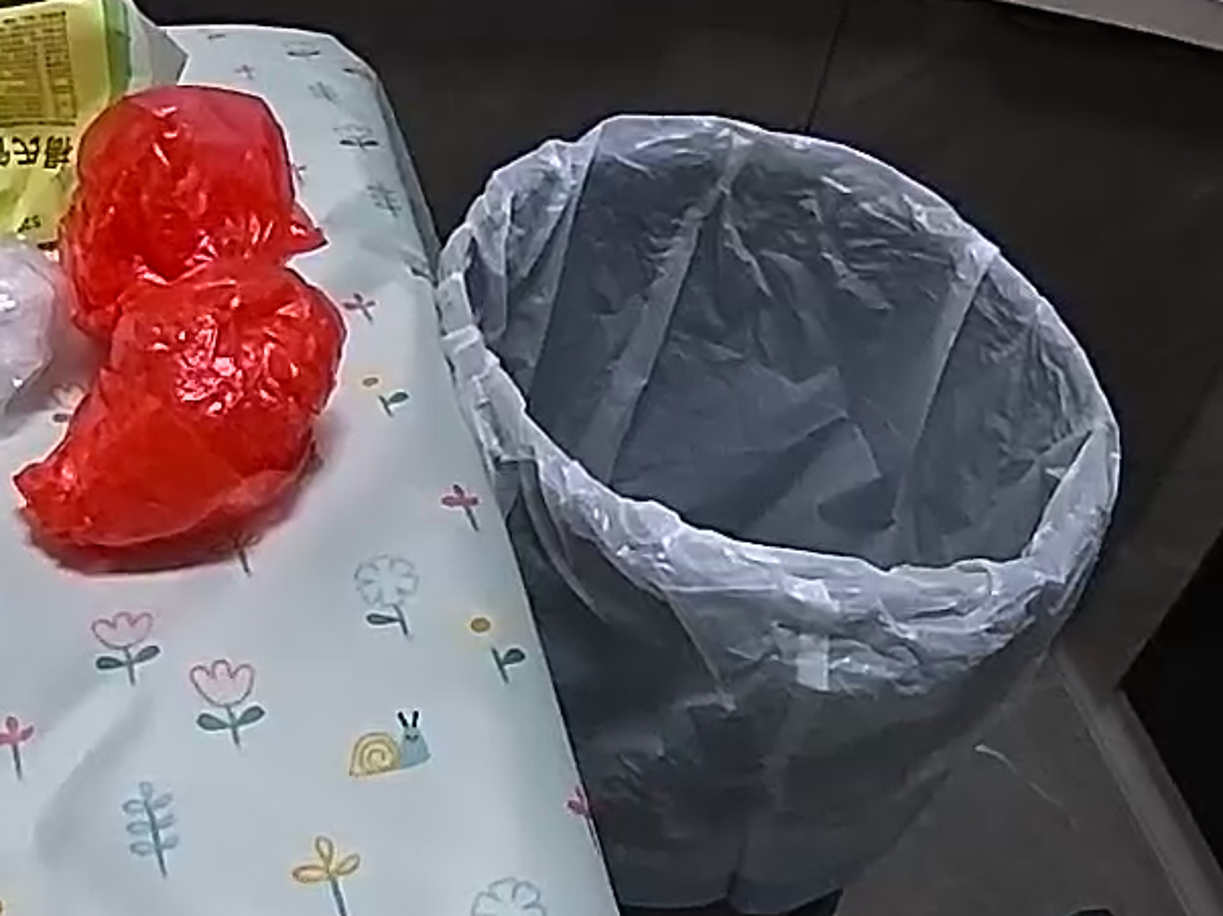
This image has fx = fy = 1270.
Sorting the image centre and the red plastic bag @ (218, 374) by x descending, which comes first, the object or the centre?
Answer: The centre.
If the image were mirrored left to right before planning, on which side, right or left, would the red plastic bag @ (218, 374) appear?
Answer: Right.
